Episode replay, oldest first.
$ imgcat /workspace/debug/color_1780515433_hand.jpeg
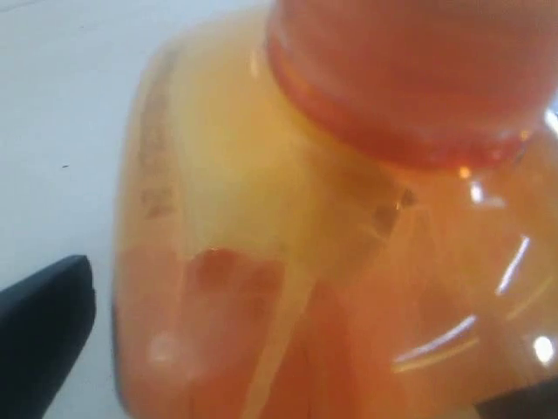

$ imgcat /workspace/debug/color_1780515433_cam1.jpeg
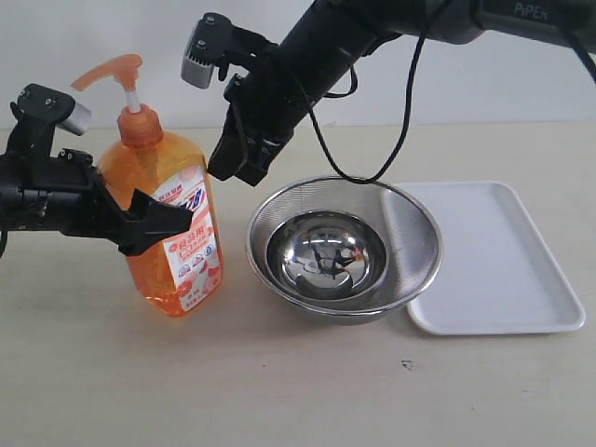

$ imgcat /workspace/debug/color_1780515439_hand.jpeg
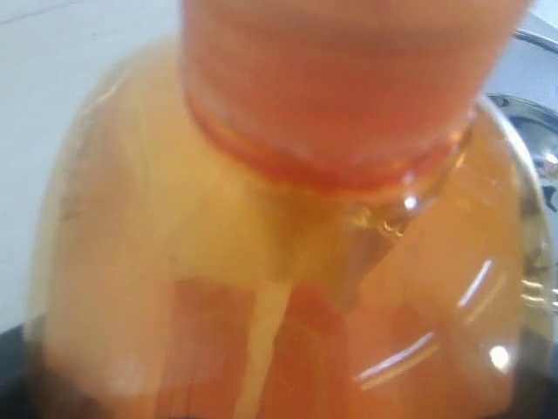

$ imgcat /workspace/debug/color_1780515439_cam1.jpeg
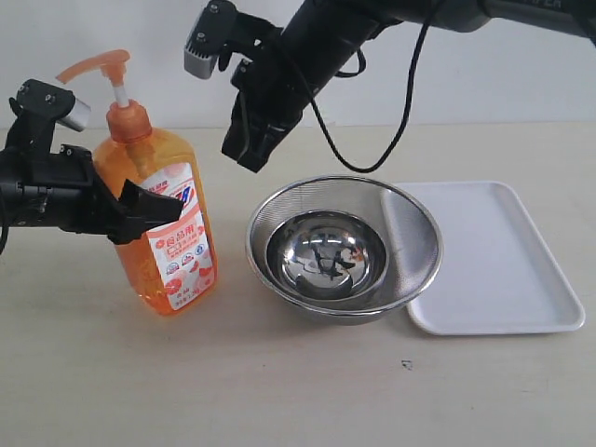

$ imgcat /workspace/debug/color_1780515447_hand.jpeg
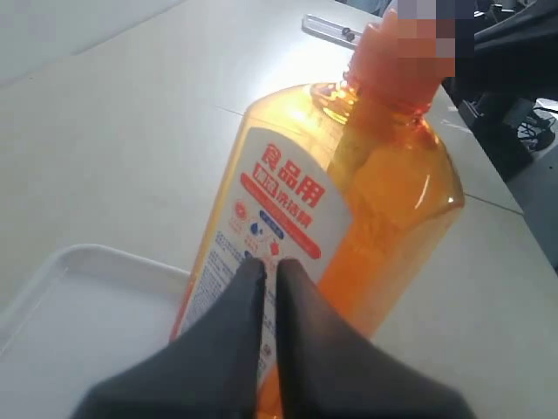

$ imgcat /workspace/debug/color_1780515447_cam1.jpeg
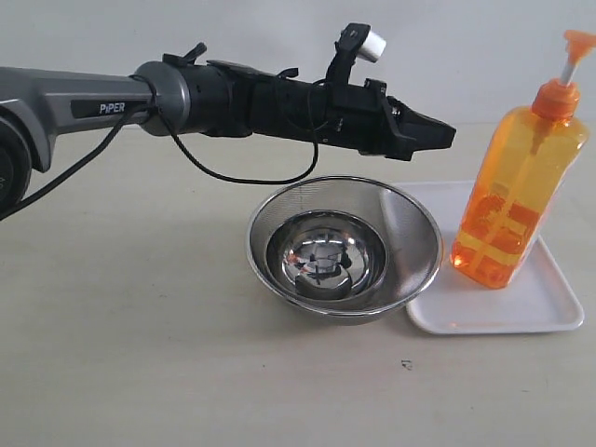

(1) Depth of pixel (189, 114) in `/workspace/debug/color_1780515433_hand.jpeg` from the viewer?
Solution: 32.9cm
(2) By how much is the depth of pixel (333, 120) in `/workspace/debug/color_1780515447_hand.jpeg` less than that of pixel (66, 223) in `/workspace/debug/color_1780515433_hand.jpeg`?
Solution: 11.6cm
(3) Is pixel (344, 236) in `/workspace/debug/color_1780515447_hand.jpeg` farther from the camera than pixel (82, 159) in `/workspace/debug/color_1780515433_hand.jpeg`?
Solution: nope
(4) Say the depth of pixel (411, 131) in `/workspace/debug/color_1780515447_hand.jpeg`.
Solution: 15.8cm
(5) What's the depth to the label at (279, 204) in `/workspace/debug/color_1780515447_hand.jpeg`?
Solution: 16.7cm
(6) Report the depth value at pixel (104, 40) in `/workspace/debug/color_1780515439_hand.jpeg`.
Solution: 37.8cm
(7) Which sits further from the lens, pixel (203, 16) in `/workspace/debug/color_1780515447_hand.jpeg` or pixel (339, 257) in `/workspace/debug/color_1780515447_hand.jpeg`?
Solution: pixel (203, 16) in `/workspace/debug/color_1780515447_hand.jpeg`
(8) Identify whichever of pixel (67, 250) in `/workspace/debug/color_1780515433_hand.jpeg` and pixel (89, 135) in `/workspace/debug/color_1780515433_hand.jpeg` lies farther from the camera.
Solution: pixel (89, 135) in `/workspace/debug/color_1780515433_hand.jpeg`
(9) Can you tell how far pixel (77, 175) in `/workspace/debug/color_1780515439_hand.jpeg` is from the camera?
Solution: 29.4cm
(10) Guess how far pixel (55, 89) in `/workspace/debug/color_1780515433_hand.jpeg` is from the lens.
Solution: 33.4cm
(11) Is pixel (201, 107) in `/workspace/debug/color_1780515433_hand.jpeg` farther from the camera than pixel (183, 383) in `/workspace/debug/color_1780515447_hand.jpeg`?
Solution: yep
